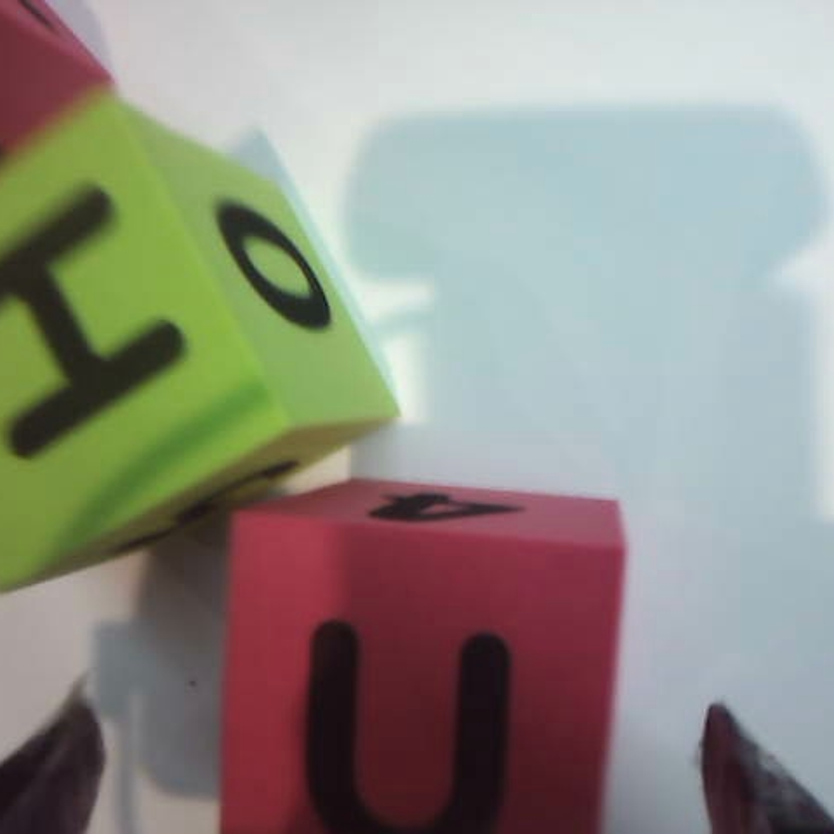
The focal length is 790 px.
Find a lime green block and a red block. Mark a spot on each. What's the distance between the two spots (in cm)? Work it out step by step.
Lime green block: at (136, 343), depth ≈ 10.3 cm
Red block: at (421, 643), depth ≈ 9.6 cm
Offset across the image ≈ 5.3 cm
Depth offset = 10.3 - 9.6 = 0.7 cm
Distance = √(offset across the image² + depth offset²) = √(5.3² + 0.7²) = 5.3 cm
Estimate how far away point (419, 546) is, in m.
0.096
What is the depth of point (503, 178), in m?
0.142
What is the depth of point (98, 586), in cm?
16.3
